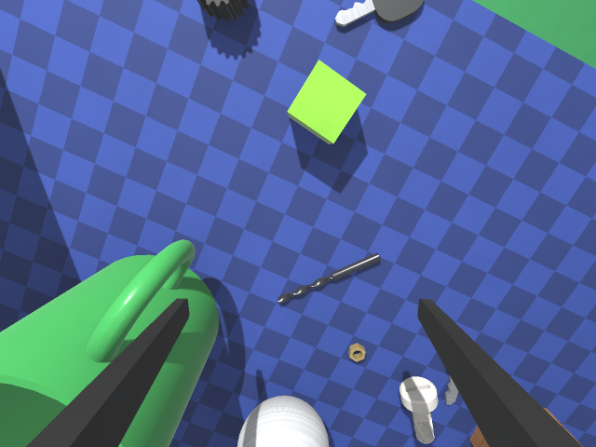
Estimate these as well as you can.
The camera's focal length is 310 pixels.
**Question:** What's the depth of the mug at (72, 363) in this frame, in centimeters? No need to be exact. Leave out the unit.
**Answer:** 10

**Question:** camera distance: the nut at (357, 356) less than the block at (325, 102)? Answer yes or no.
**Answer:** no

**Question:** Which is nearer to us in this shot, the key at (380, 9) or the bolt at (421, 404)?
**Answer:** key

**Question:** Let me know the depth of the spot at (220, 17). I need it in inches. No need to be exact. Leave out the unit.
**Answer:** 6

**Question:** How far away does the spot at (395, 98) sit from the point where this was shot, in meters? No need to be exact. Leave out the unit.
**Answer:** 0.17

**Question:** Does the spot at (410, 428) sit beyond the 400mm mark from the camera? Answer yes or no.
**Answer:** no

